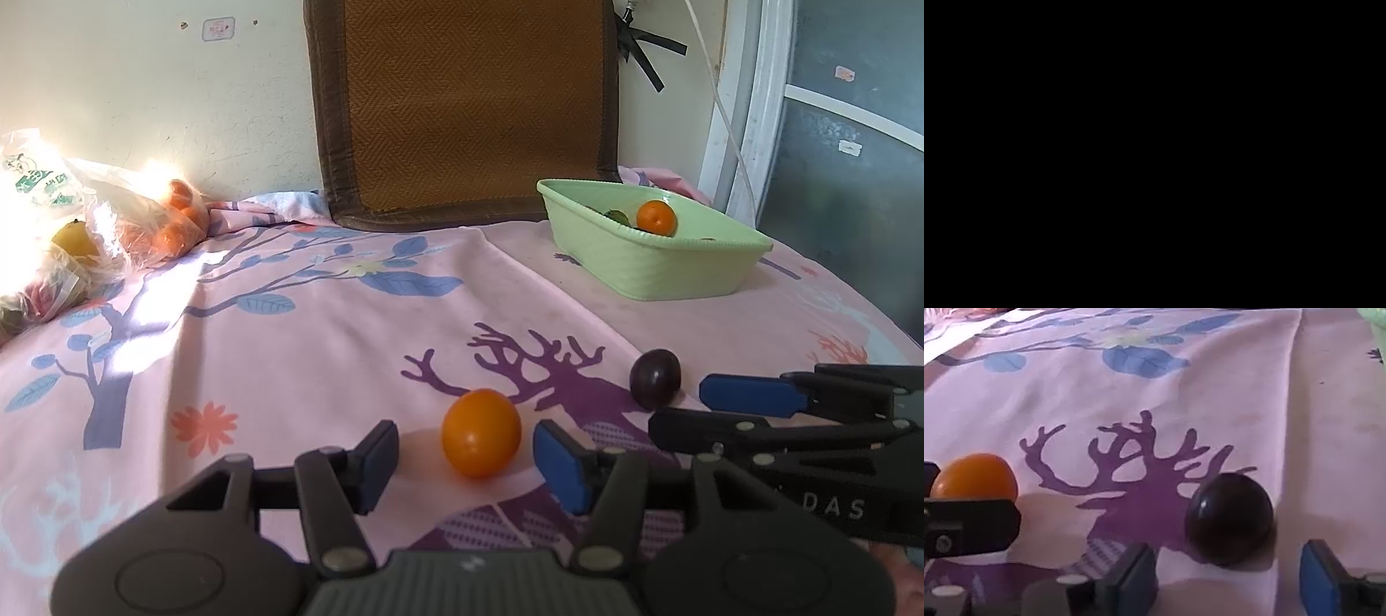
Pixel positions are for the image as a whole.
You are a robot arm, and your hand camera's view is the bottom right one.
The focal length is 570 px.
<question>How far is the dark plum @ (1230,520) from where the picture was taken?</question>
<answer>17cm</answer>
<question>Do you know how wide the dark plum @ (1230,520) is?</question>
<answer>3cm</answer>
